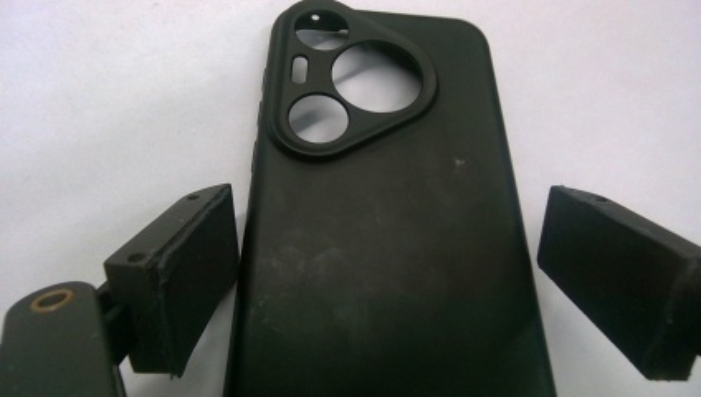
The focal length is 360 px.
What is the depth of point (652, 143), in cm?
12.7
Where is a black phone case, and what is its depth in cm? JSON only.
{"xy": [387, 303], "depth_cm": 7.9}
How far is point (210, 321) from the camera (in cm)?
8.3
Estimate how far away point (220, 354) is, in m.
0.09
